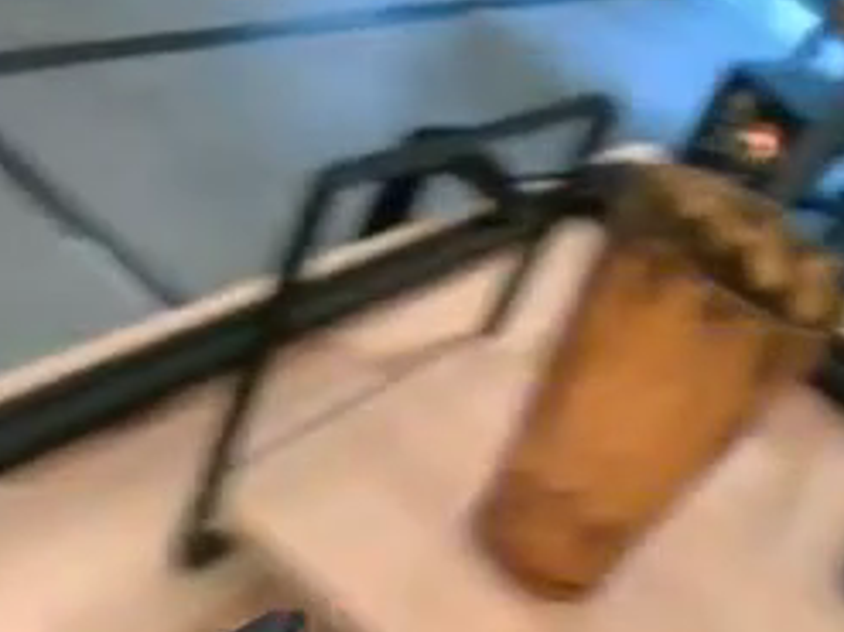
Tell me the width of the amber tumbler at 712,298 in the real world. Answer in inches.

The amber tumbler at 712,298 is approximately 2.8 inches in width.

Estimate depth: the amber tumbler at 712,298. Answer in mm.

The camera sees the amber tumbler at 712,298 at a depth of 344 millimetres.

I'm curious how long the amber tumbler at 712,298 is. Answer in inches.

The overall length of the amber tumbler at 712,298 works out to 6.7 inches.

